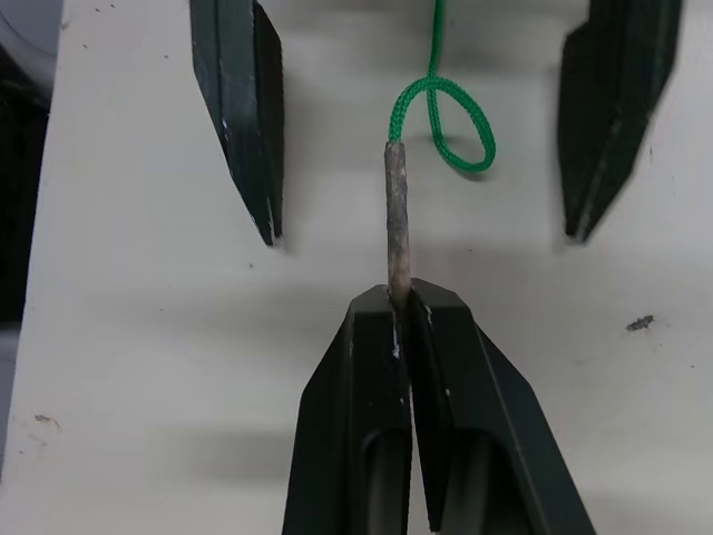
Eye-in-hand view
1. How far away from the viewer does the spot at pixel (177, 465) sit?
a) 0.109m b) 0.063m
a
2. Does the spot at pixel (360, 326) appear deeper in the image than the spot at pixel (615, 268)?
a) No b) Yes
a
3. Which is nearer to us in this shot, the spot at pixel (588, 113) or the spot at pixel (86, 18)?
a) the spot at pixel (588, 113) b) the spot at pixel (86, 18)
a
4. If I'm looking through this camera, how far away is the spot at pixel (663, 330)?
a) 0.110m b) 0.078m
a
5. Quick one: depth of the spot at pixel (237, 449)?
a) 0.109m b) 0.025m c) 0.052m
a
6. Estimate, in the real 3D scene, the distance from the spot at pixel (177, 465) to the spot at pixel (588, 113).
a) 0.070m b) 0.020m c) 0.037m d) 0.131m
d
